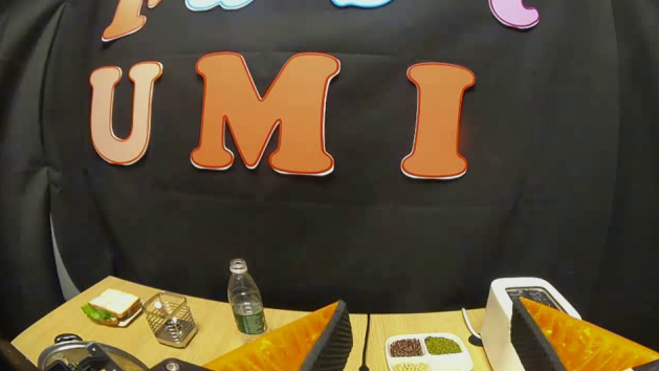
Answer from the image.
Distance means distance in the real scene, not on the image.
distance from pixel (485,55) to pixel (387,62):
21.8 cm
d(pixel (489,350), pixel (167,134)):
81.9 cm
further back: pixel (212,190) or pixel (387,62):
pixel (212,190)
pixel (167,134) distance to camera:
68.5 cm
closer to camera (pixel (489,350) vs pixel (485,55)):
pixel (489,350)
